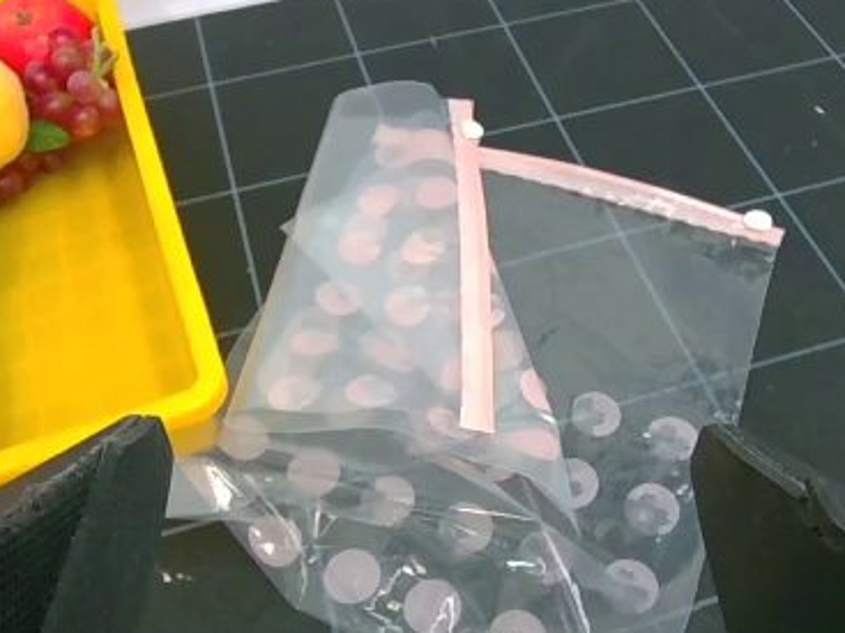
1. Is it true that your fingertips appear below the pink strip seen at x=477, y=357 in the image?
Yes.
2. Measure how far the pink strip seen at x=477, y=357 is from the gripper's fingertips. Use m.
It's 0.313 m.
